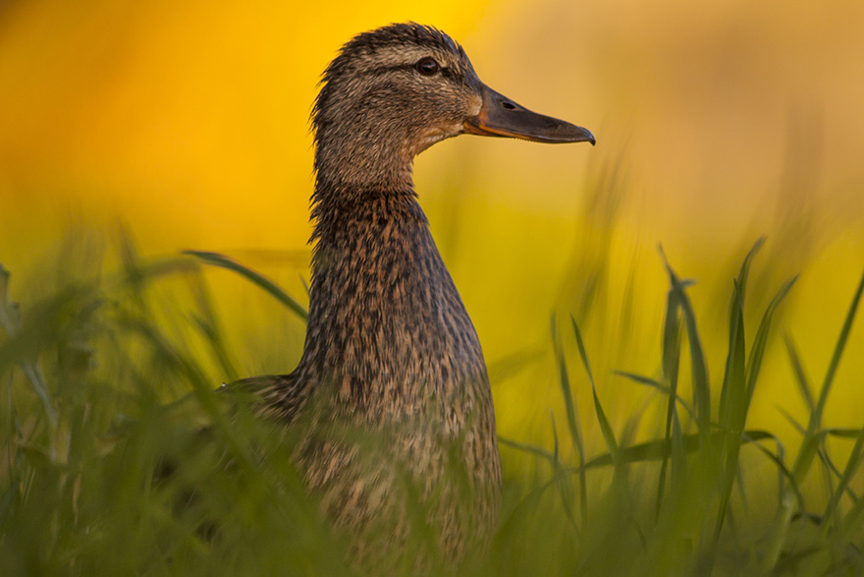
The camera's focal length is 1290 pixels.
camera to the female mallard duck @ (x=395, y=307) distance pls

The camera is 54.8 cm from the female mallard duck @ (x=395, y=307).

